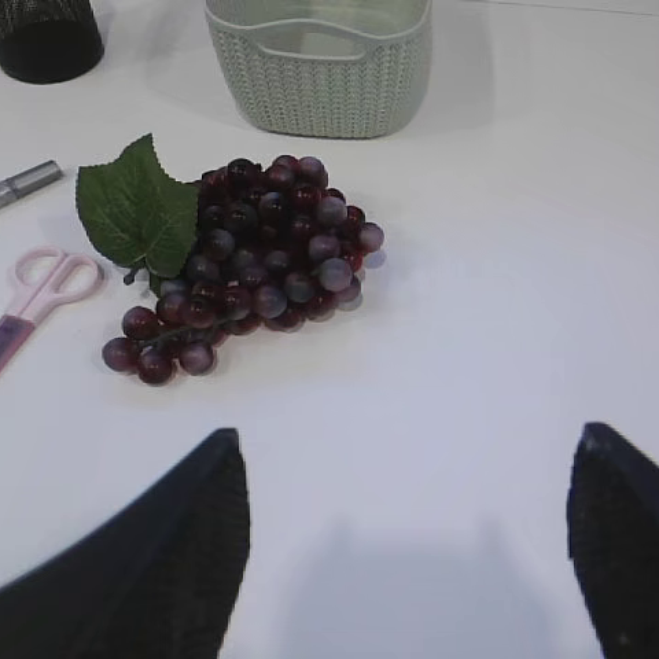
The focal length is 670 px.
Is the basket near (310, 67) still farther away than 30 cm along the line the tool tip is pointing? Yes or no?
Yes

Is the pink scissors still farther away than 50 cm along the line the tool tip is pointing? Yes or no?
No

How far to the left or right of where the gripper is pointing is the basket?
5.7 cm left

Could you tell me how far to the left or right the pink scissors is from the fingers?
21.3 cm left

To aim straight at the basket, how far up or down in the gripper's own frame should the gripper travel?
3.0 cm up

